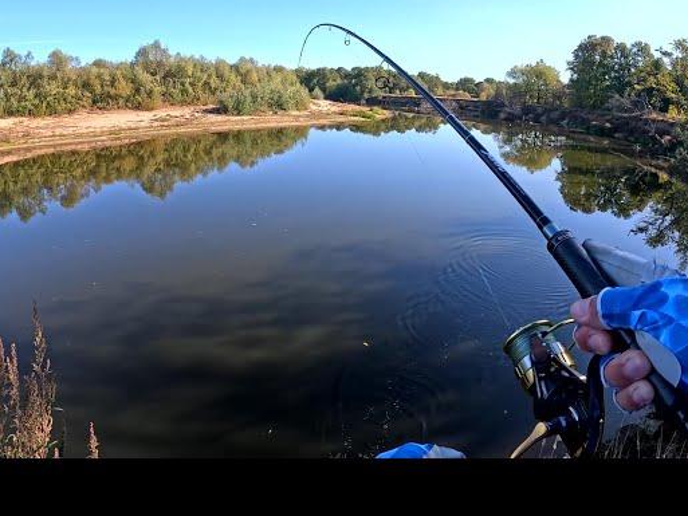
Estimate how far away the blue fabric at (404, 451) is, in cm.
132.6
